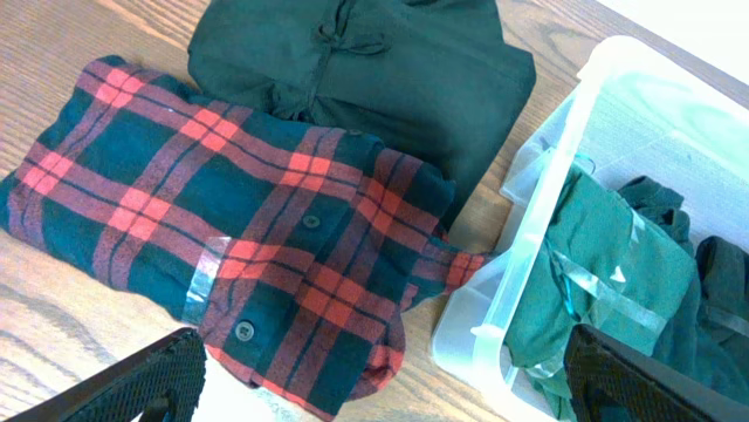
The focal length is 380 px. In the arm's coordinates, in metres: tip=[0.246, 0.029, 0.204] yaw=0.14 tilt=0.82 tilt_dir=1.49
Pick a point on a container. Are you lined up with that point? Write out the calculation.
Container: pixel (644, 122)
Going straight down, the gripper lands at: (320, 344)
Gap right in the picture ≈ 0.257 m
Gap up in the picture ≈ 0.175 m
Picture right, in the arm's axes = (cos(yaw), sin(yaw)) = (cos(0.14), sin(0.14)) = (0.990, 0.140)
Picture up, in the arm's axes = (-sin(yaw), cos(yaw)) = (-0.140, 0.990)
Move = gap right × picture right + gap up × picture up = 0.257 × (0.990, 0.140) + 0.175 × (-0.140, 0.990) = (0.230, 0.209) m
Goal = tip + move = (0.246, 0.029) + (0.230, 0.209) = (0.476, 0.238) m
Distance to move = √(0.230² + 0.209²) = 0.311 m
Lined up (within 0.02 m)? 0.311 ≥ 0.02, so no
